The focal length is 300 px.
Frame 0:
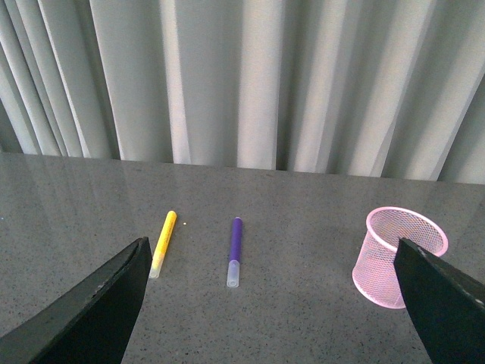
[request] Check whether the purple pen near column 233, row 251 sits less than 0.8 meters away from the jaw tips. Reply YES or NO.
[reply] YES
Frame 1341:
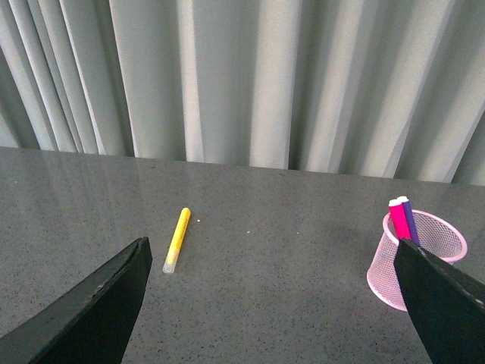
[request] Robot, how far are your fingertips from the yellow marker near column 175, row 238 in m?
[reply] 0.370 meters
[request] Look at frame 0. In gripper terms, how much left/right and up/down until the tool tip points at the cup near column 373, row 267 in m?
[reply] 0.151 meters right / 0.200 meters down
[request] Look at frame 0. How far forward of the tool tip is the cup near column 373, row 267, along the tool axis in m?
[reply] 0.191 meters
